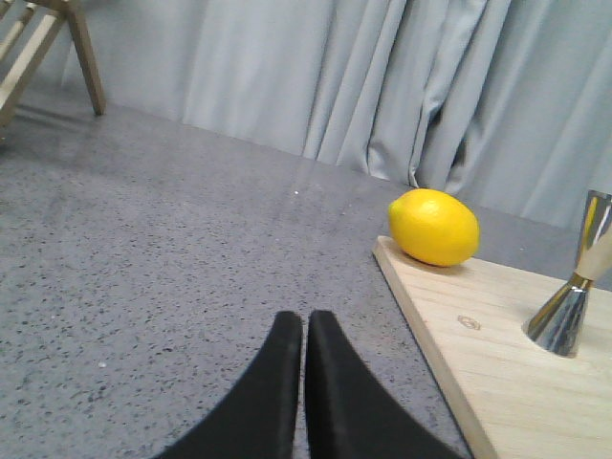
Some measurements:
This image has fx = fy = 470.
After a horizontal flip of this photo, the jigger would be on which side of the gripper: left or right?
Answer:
left
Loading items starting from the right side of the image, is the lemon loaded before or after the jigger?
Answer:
after
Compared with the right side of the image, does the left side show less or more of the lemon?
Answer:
less
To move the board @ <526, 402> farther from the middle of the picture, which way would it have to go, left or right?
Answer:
right
